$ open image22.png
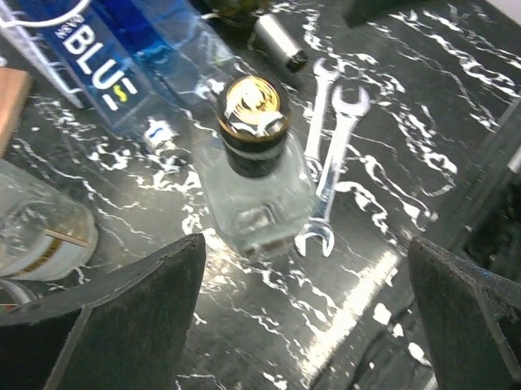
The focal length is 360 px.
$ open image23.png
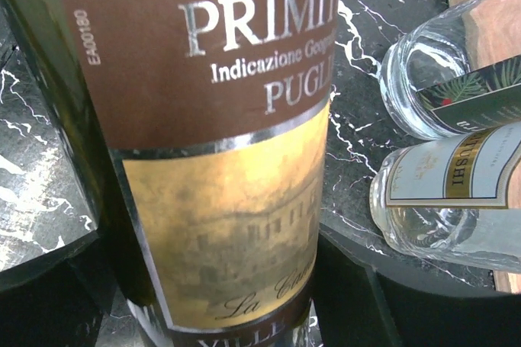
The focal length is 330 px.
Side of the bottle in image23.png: right.
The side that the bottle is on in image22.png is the left.
